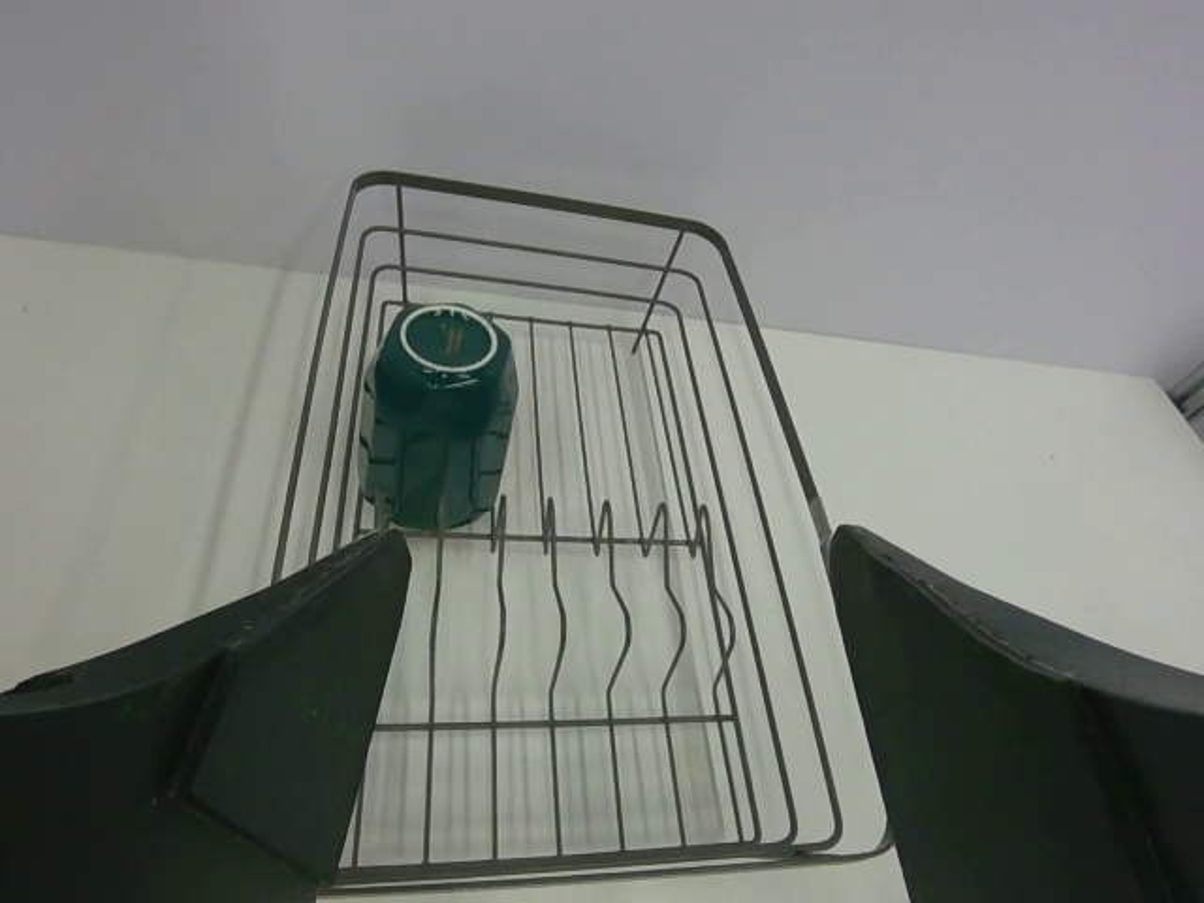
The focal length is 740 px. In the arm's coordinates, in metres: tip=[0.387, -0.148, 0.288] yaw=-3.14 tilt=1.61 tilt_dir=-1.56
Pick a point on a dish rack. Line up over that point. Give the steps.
Dish rack: at (599, 713)
Spot straight below the gripper: (474, 861)
Offset right in the image ≈ 0.057 m
Offset up in the image ≈ 0.076 m
Image right, in the arm's axes = (cos(yaw), sin(yaw)) = (cos(-3.14), sin(-3.14)) = (-1.000, -0.002)
Image up, in the arm's axes = (-sin(yaw), cos(yaw)) = (0.002, -1.000)
Move = offset right × image right + offset up × image up = 0.057 × (-1.000, -0.002) + 0.076 × (0.002, -1.000) = (-0.057, -0.076) m
Target = tip + move = (0.387, -0.148) + (-0.057, -0.076) = (0.330, -0.224) m
Distance to move = √((-0.057)² + (-0.076)²) = 0.095 m
Lined up before the move (within 0.02 m)? 0.095 ≥ 0.02, so no
